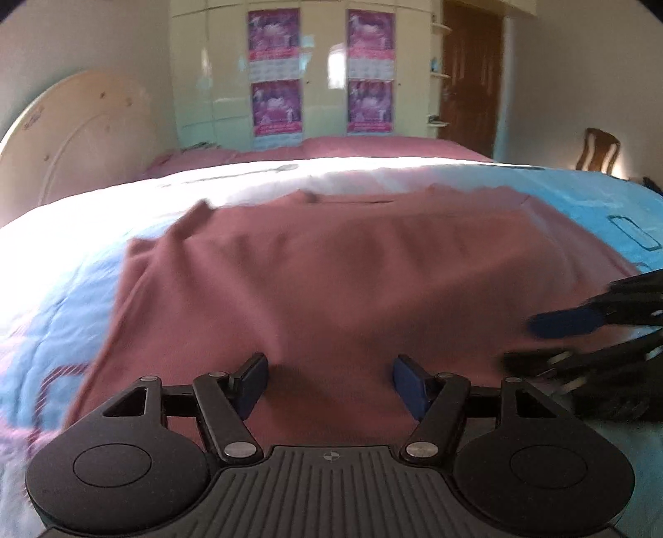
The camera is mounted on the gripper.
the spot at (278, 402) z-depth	5 inches
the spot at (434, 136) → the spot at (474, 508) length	131 inches
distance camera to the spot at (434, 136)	109 inches
